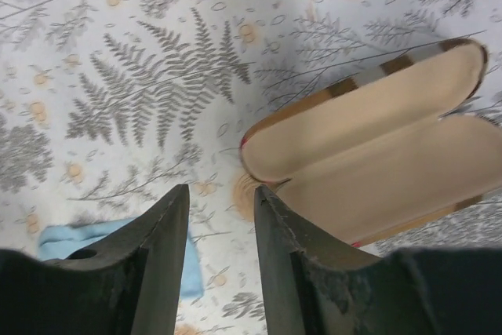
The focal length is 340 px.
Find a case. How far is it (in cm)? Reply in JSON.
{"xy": [374, 162], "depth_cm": 24.4}
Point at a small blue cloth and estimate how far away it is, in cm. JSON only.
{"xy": [63, 240], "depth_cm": 28.9}
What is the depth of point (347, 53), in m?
0.244
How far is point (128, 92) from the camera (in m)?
0.268
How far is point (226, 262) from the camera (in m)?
0.272
